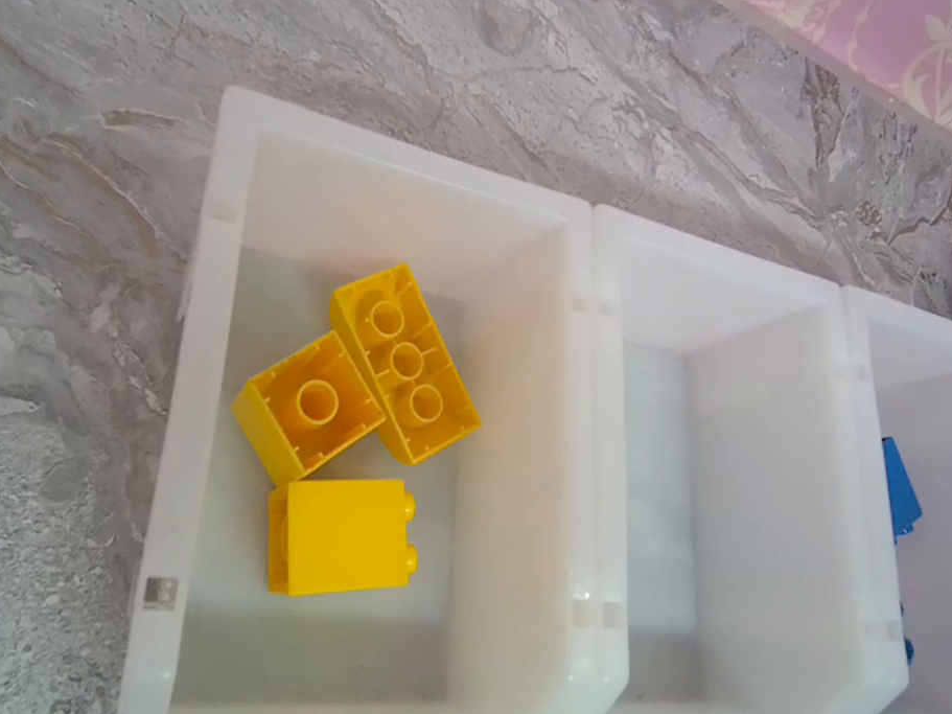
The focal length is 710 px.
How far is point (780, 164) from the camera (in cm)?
41.7
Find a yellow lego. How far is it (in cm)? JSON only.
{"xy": [384, 324], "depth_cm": 26.1}
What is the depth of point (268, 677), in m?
0.232
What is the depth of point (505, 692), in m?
0.219
